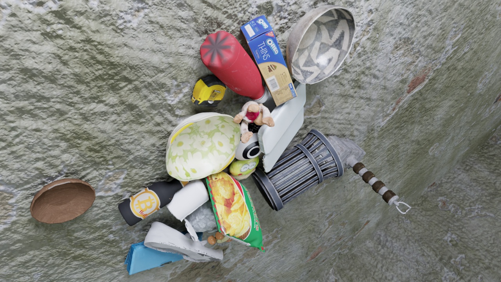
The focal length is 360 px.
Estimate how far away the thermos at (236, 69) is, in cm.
73.4
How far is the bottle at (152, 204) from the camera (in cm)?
84.9
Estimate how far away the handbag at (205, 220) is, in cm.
103.0
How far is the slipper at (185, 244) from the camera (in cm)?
100.2
